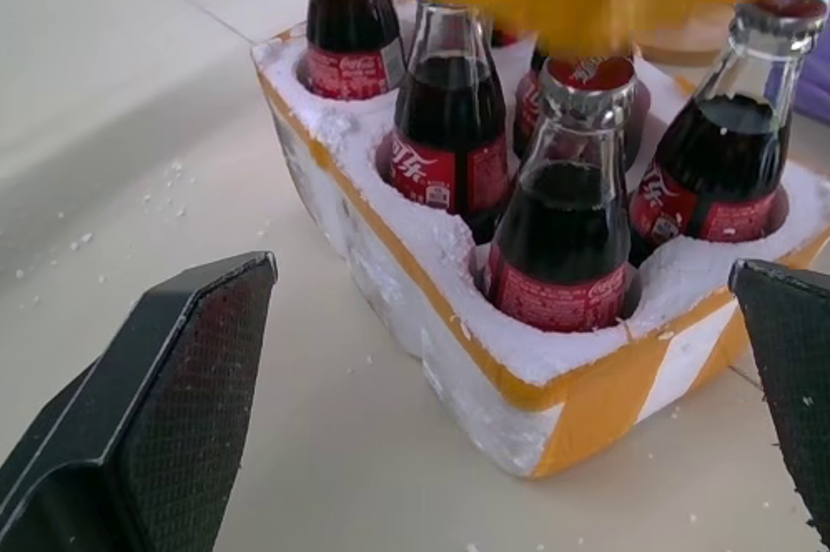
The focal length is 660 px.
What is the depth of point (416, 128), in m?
0.263
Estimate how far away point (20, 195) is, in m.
0.431
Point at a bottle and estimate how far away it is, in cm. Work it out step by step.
Position in the image: (709, 183)
Opposite edges: (679, 114), (786, 144)
Size in pixels = √((786 − 679)² + (144 − 114)²) = 111 px
Physical size ≈ 3.9 cm
Distance from the camera = focal length × physical size / size in pixels = 660 × 3.9 / 111 = 23.2 cm
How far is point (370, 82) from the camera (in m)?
0.318
